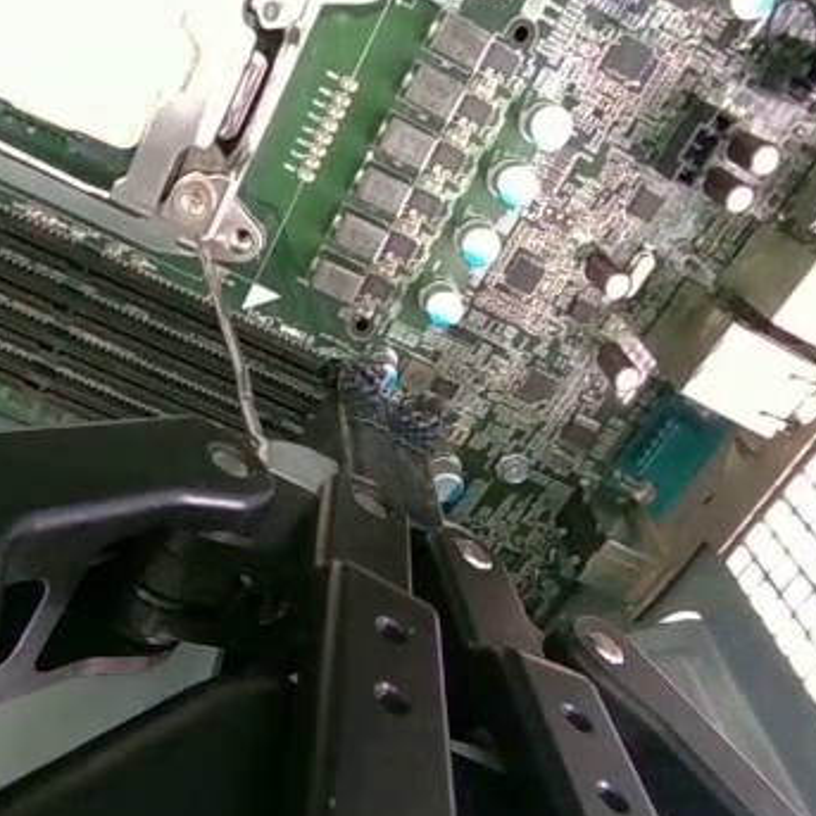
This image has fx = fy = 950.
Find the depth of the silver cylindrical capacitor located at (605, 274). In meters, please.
0.194 metres from the camera.

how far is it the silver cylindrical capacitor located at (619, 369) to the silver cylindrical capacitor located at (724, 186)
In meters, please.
It comes to 0.041 metres.

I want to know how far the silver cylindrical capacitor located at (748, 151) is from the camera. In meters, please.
The silver cylindrical capacitor located at (748, 151) sits about 0.182 metres away.

